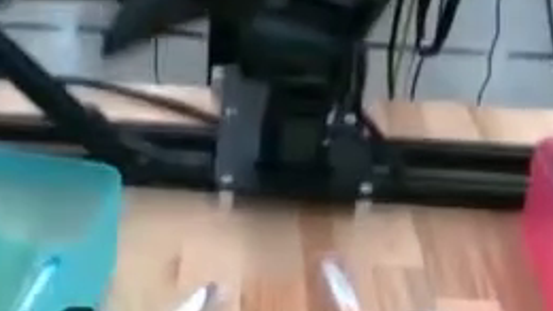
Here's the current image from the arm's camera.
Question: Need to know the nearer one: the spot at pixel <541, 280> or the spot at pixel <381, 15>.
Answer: the spot at pixel <381, 15>

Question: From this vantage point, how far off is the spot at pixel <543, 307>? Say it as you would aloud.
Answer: forty-nine centimetres

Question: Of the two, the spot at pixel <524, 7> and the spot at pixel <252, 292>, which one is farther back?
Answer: the spot at pixel <524, 7>

